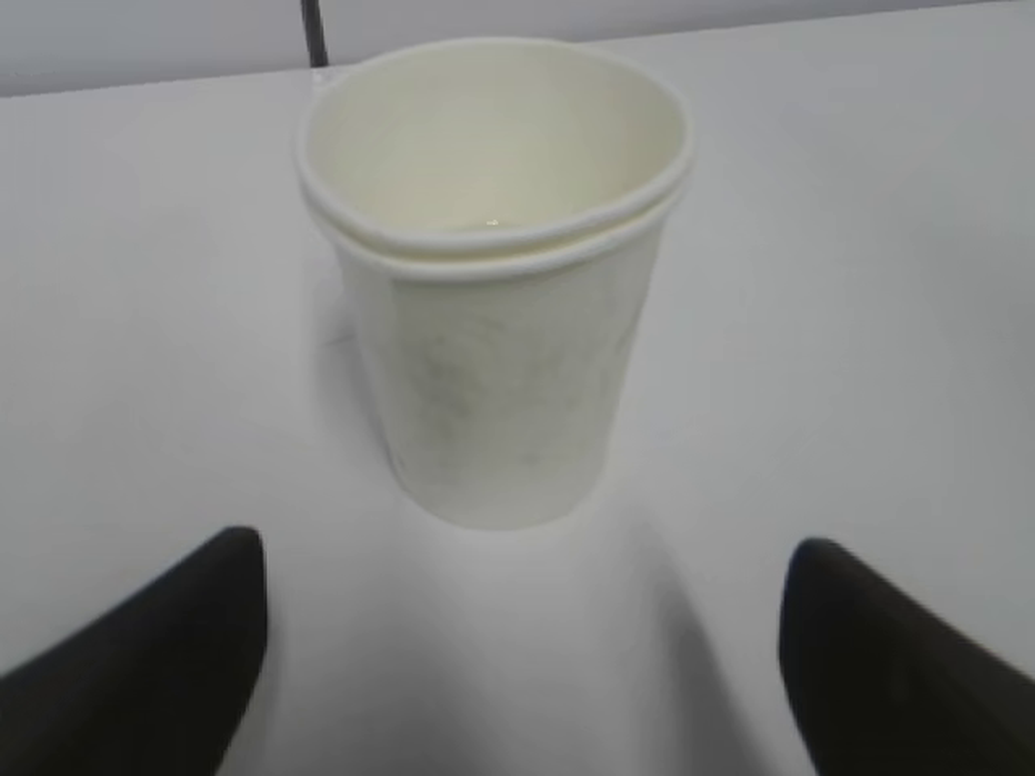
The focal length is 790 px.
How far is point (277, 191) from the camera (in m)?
0.277
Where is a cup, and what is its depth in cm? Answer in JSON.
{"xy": [482, 324], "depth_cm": 12.3}
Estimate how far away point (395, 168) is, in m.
0.163
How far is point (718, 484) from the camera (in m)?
0.182
